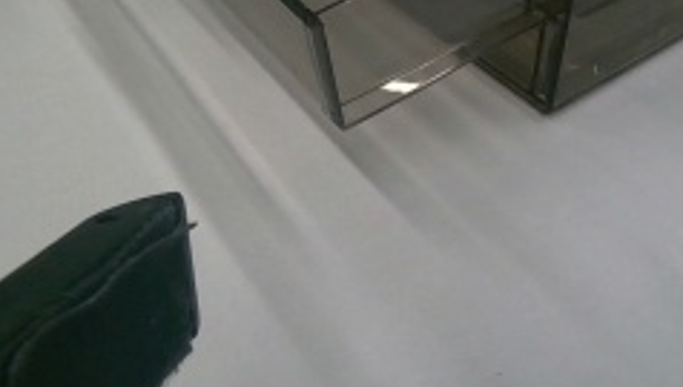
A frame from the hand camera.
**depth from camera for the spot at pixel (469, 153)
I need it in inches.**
approx. 7.2 in

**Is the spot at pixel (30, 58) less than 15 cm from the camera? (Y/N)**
N

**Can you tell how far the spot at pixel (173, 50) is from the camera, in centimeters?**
approx. 22.9 cm

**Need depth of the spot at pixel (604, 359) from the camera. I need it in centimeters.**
approx. 13.4 cm

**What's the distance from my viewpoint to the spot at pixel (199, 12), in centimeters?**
approx. 24.4 cm

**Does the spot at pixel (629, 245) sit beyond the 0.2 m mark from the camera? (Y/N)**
N

